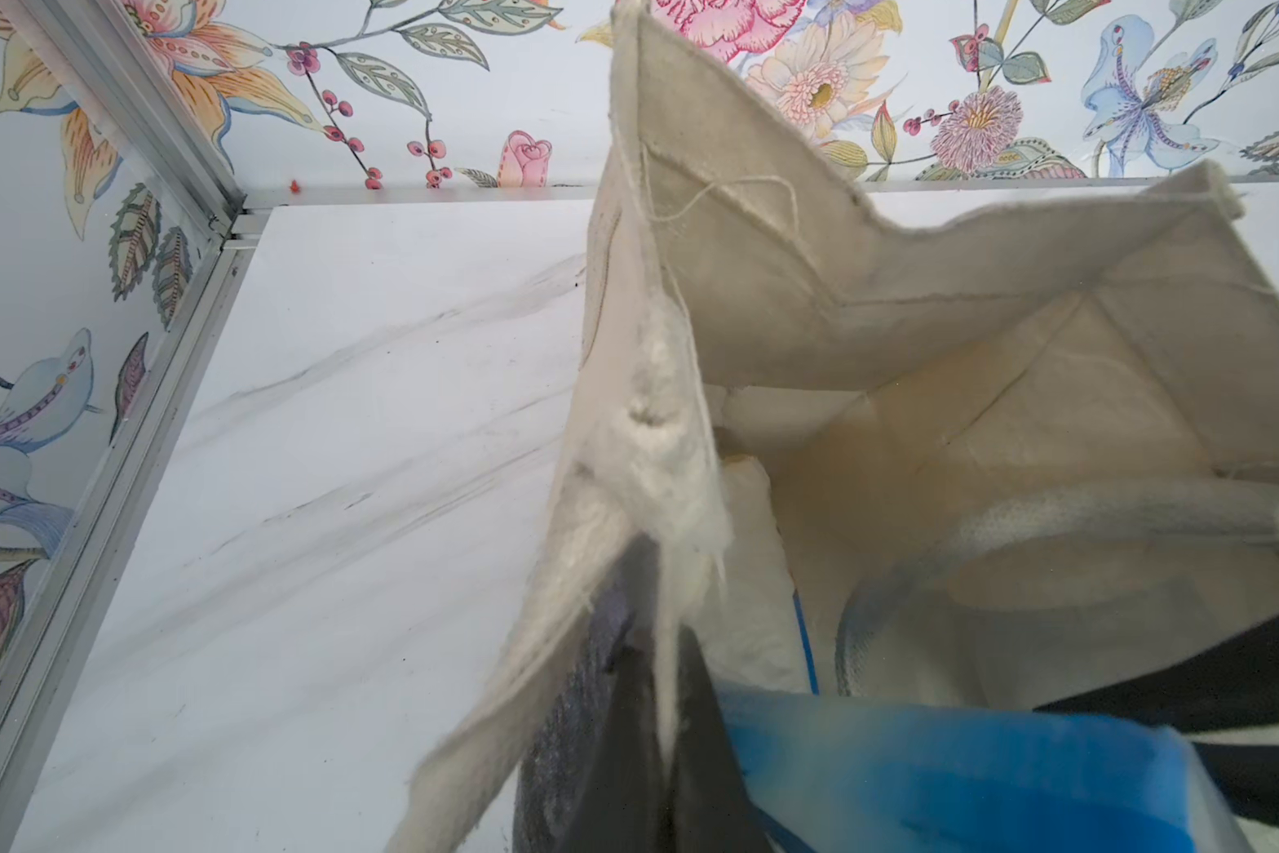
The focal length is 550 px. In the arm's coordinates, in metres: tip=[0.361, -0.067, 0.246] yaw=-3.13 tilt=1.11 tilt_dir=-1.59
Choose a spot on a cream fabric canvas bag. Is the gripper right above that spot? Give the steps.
Cream fabric canvas bag: at (833, 320)
Going straight down, the gripper lands at: (634, 744)
Error right in the image ≈ 0.067 m
Error up in the image ≈ 0.116 m
Image right, in the arm's axes = (cos(yaw), sin(yaw)) = (cos(-3.13), sin(-3.13)) = (-1.000, -0.012)
Image up, in the arm's axes = (-sin(yaw), cos(yaw)) = (0.012, -1.000)
Move = error right * image right + error up * image up = 0.067 * (-1.000, -0.012) + 0.116 * (0.012, -1.000) = (-0.066, -0.117) m
Target = tip + move = (0.361, -0.067) + (-0.066, -0.117) = (0.295, -0.184) m
Distance to move = sqrt((-0.066)^2 + (-0.117)^2) = 0.134 m
Lined up (within 0.02 m)? 0.134 >= 0.02, so no
